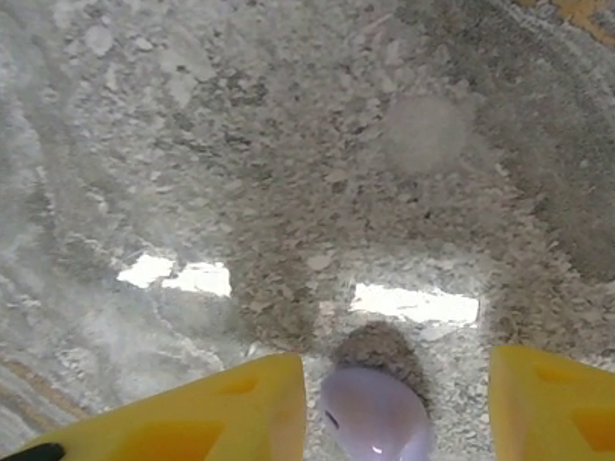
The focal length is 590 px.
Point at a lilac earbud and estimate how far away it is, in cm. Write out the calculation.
Location: (376, 422)
Edges: (351, 458), (421, 400)
Span in pixels = sqrt((421 - 351)**2 + (458 - 400)**2) = 91 px
True span ~ 1.5 cm
Distance from the camera = focal length * true span / span in pixels = 590 * 1.5 / 91 = 9.7 cm
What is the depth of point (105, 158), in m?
0.089
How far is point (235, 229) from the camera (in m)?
0.093
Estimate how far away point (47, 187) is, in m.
0.092
